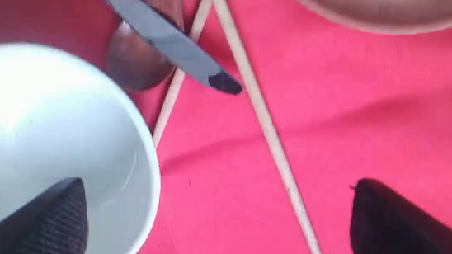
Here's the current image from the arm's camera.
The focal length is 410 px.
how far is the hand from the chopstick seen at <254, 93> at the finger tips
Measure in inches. 5
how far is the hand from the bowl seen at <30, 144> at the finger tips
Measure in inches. 7
